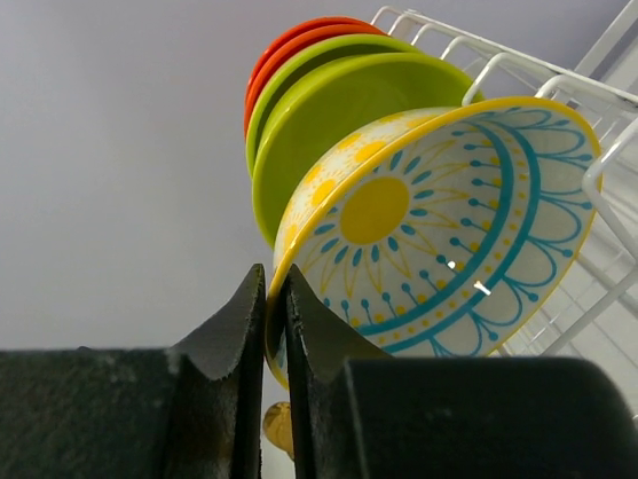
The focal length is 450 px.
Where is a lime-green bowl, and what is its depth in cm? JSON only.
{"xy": [352, 92], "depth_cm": 18.6}
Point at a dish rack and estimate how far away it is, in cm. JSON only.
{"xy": [606, 329], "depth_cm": 35.0}
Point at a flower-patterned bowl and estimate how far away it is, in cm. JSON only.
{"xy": [433, 229], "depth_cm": 19.3}
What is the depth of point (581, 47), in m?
0.468
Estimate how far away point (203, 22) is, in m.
0.420
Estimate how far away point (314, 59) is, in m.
0.201
